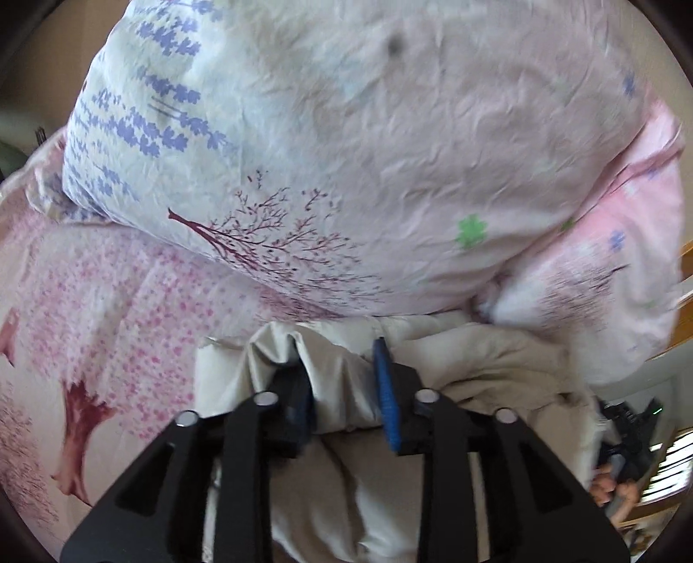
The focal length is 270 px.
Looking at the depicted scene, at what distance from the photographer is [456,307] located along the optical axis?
0.226m

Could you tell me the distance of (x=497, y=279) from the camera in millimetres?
271

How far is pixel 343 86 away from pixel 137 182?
4.85 inches

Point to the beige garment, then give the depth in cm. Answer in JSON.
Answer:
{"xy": [455, 359], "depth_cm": 13.5}

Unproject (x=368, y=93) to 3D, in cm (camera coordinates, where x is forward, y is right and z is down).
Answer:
(9.6, 1.1, -8.4)

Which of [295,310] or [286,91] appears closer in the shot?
[286,91]

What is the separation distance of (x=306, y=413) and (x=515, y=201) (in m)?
0.170

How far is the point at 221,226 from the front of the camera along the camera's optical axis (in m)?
0.134

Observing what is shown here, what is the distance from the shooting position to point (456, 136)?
0.110 m

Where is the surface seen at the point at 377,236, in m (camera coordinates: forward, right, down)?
(0.144, 0.018, -0.026)

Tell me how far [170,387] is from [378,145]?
0.190 meters

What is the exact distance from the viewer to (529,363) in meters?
0.140

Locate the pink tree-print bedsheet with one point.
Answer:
(108,303)

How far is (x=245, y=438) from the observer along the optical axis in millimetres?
59

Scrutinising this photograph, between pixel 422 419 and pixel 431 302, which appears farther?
pixel 431 302

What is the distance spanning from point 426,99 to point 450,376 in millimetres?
143

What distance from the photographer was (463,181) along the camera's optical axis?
0.421 feet

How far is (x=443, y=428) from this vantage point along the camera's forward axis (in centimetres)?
6.3

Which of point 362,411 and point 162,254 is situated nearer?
point 362,411

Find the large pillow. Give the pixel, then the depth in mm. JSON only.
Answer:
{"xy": [346, 151], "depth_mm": 113}
